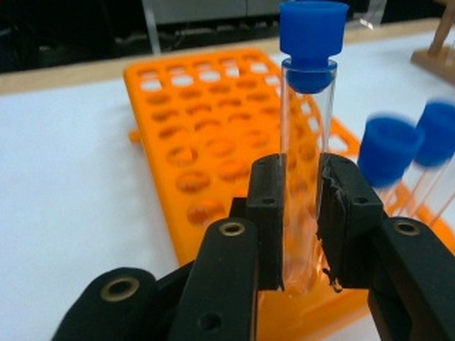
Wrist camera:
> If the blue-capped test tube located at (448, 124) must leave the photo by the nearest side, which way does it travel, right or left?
right
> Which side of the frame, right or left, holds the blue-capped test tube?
right
